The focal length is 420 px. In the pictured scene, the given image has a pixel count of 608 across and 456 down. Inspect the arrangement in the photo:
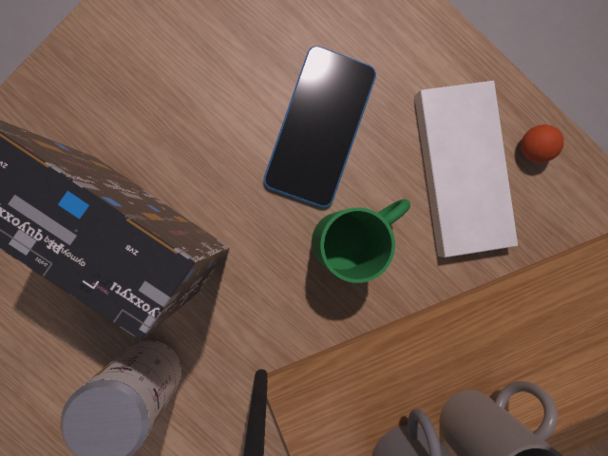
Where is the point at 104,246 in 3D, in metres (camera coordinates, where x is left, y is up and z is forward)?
(0.119, -0.011, 0.251)

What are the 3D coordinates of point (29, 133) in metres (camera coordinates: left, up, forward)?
(0.201, 0.069, 0.309)

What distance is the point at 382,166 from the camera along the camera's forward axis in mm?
457

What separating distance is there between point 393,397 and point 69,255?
34.1 centimetres

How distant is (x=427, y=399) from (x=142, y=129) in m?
0.41

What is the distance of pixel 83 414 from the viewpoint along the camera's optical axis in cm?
31.7

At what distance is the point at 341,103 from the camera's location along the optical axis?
445 mm

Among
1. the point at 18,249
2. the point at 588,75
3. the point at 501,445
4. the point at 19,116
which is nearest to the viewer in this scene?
the point at 18,249

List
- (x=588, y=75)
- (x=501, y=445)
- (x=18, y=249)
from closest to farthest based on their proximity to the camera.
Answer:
1. (x=18, y=249)
2. (x=501, y=445)
3. (x=588, y=75)

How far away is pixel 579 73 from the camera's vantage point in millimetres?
1431

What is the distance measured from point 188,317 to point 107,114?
0.23 metres

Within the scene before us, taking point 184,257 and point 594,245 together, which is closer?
point 184,257

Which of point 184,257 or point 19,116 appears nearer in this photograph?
point 184,257

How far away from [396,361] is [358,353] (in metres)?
0.04

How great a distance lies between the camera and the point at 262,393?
1.258 feet

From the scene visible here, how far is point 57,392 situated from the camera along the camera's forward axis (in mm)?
434

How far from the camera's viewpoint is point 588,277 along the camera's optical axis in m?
0.46

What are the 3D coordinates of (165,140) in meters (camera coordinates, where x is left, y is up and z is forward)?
(0.145, 0.092, 0.441)

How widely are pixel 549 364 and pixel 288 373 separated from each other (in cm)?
28.0

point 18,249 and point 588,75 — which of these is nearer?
point 18,249

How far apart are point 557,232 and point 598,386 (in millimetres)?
171

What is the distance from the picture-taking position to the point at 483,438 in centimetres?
36.6

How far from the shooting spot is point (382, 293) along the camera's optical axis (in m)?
0.46
